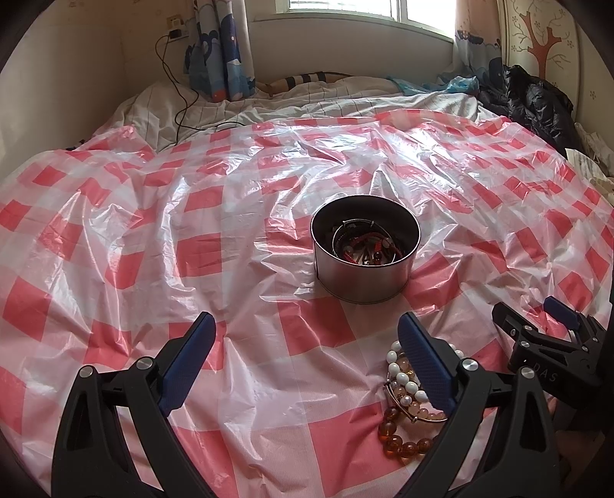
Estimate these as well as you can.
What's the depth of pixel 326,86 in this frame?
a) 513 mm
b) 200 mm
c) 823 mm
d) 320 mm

c) 823 mm

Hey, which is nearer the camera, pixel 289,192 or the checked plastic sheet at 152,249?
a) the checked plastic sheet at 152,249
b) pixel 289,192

a) the checked plastic sheet at 152,249

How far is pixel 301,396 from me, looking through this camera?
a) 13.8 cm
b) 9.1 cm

a) 13.8 cm

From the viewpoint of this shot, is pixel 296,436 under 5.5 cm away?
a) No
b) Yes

a) No

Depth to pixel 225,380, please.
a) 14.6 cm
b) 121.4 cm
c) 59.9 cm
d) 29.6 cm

a) 14.6 cm

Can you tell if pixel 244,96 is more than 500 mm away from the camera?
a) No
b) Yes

b) Yes

